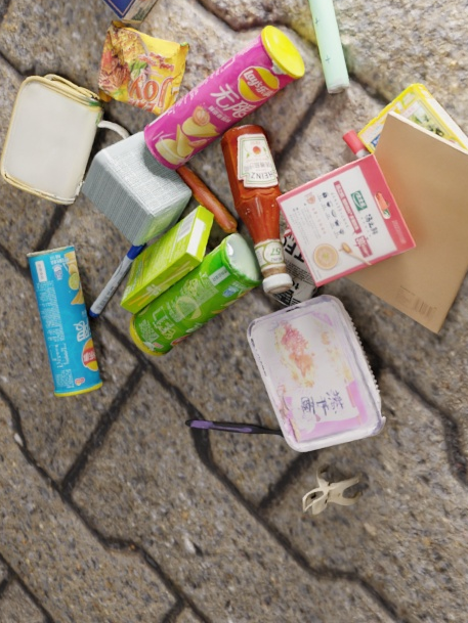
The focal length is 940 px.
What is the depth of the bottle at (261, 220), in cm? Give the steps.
Edges: (241, 125), (279, 294)
Real size across the line of sight ≈ 20.7 cm
Apparent size = sqrt((279 - 241)^2 + (294 - 125)^2) = 173 px
Depth = focal length * real size / apparent size = 940 * 20.7 / 173 = 112.5 cm
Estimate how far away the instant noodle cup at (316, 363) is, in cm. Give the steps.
Edges: (291, 306), (341, 443)
Real size across the line of sight ≈ 17.8 cm
Apparent size = sqrt((341 - 291)^2 + (443 - 306)^2) = 146 px
Depth = focal length * real size / apparent size = 940 * 17.8 / 146 = 114.6 cm
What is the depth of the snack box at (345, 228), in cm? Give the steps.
Edges: (293, 238), (392, 193)
Real size across the line of sight ≈ 12.2 cm
Apparent size = sqrt((392 - 293)^2 + (238 - 193)^2) = 109 px
Depth = focal length * real size / apparent size = 940 * 12.2 / 109 = 105.2 cm
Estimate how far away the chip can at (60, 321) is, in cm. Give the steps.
Edges: (50, 250), (80, 393)
Real size across the line of sight ≈ 21.3 cm
Apparent size = sqrt((80 - 50)^2 + (393 - 250)^2) = 146 px
Depth = focal length * real size / apparent size = 940 * 21.3 / 146 = 137.1 cm
